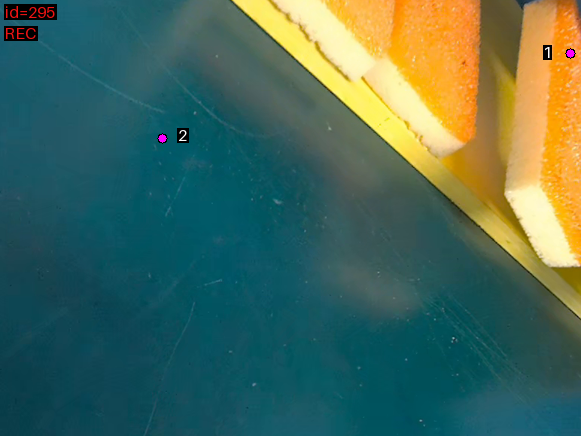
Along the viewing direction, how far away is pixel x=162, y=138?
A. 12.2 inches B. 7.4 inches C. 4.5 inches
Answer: B
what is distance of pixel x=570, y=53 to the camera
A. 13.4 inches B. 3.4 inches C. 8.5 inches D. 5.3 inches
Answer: A
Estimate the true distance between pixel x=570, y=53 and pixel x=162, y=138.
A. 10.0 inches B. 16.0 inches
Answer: A
